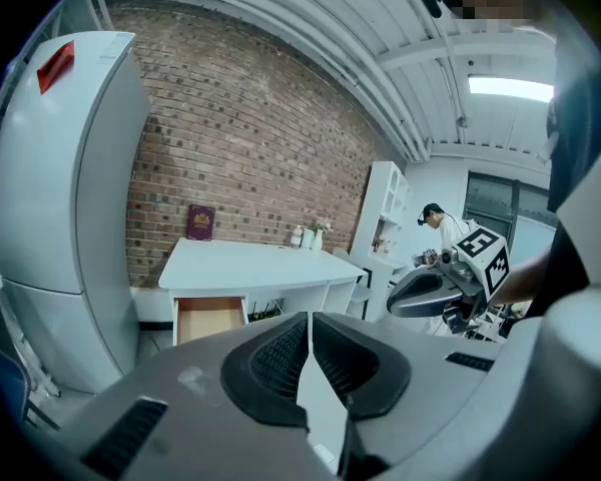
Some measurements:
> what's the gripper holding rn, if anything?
Nothing clearly visible
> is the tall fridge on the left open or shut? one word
Shut
> I wonder if the point at x=410, y=182 is further away from the camera than the point at x=350, y=121. Answer yes or no.
yes
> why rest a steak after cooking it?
Resting lets the juices settle so less runs out when you cut it.
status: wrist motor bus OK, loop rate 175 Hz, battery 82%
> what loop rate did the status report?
175 Hz
> In this picture, how far from the camera is the point at x=290, y=207, in m?
1.26
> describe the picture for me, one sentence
A wide-angle gripper view of a room with a brick wall, a white counter with shelves, a tall pale fridge on the left, and a person in a cap working in the background on the right.
> The spot at x=208, y=320 and the point at x=314, y=189: which one is nearer to the camera?
spot at x=208, y=320
